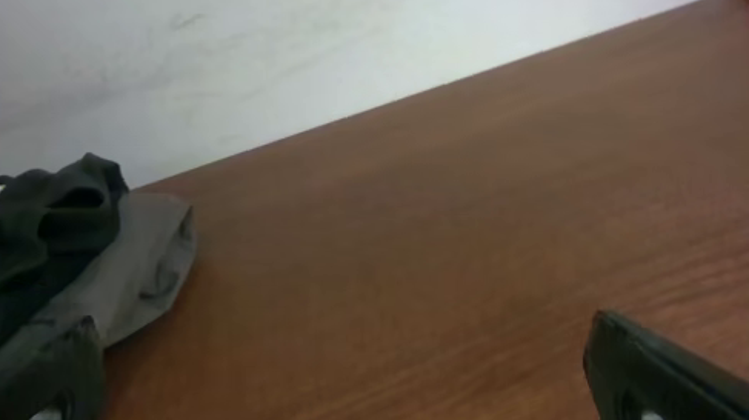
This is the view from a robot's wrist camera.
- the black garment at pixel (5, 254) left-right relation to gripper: left
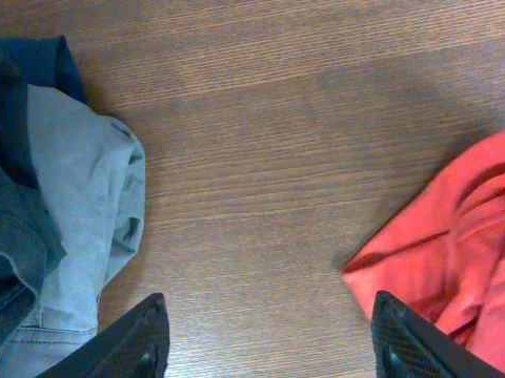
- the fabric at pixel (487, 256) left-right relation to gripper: right
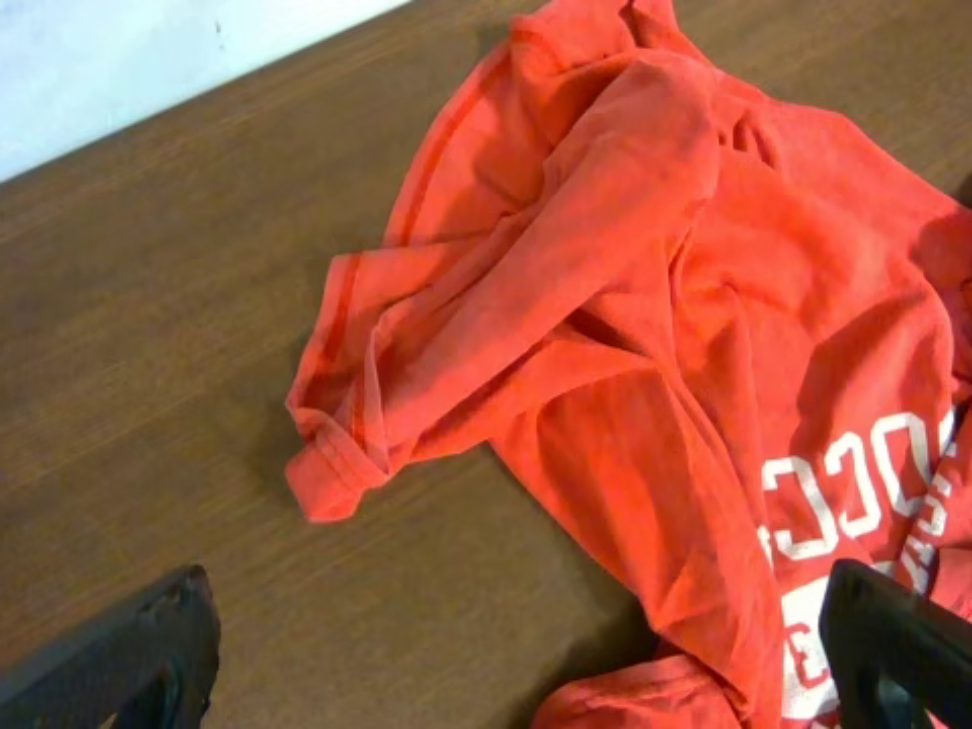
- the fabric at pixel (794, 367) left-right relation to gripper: right
